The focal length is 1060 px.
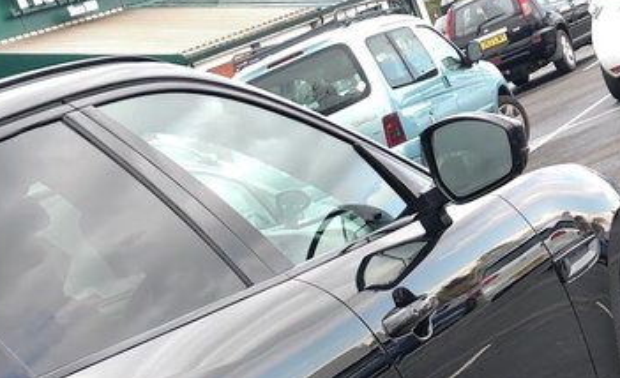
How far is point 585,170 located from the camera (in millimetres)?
3361

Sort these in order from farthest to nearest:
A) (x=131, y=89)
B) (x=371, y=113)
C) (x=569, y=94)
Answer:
1. (x=569, y=94)
2. (x=371, y=113)
3. (x=131, y=89)

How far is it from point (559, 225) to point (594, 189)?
40 centimetres

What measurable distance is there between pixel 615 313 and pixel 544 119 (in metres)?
11.5

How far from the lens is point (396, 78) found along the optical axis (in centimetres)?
911

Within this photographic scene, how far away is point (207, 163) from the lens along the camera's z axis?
2189 mm

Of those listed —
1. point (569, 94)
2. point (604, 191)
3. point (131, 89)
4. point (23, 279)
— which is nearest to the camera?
point (23, 279)

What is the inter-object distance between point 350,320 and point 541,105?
1460 cm

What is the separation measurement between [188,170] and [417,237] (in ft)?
2.09

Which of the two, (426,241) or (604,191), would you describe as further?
(604,191)

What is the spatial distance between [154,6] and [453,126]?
37.5m

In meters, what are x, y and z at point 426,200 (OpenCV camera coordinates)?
(0.28, 0.03, 2.60)

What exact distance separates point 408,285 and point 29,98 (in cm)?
85

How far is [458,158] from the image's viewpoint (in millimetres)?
2685

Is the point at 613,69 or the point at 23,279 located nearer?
the point at 23,279

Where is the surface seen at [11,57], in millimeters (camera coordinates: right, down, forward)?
(-9323, -4118, 32420)

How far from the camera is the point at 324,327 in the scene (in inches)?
73.0

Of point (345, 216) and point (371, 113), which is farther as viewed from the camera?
point (371, 113)

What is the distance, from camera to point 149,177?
75.8 inches

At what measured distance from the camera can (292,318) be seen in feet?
6.01

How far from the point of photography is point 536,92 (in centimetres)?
1849

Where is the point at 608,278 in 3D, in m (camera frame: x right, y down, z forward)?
(0.81, 0.24, 2.94)

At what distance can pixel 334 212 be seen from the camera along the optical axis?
2479 mm
